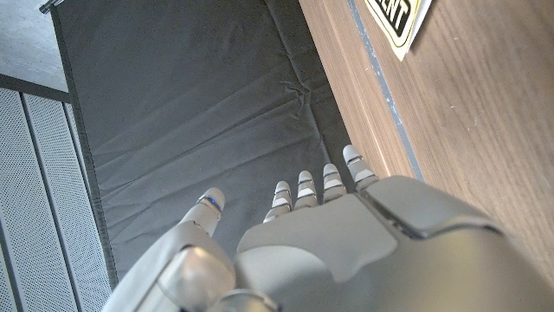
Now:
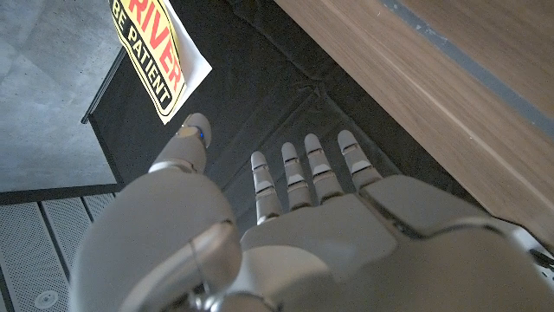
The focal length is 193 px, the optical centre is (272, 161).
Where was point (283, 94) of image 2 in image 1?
[271, 86]
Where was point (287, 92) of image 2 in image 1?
[276, 87]
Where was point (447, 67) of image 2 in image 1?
[396, 141]
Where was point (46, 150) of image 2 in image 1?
out of view
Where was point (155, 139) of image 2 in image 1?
[127, 71]
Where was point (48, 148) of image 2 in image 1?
out of view
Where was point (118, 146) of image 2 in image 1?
[81, 60]
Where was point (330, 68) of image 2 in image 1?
[320, 83]
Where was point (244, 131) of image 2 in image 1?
[223, 105]
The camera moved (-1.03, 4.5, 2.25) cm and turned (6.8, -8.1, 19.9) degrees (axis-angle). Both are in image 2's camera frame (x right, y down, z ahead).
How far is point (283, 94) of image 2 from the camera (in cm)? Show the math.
In image 1: (271, 86)
Lens distortion: small, but non-square pixels can throw off triangulation
Depth ≈ 55.6 cm
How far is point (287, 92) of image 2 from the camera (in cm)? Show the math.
In image 1: (276, 87)
Lens distortion: small, but non-square pixels can throw off triangulation
Depth ≈ 55.1 cm
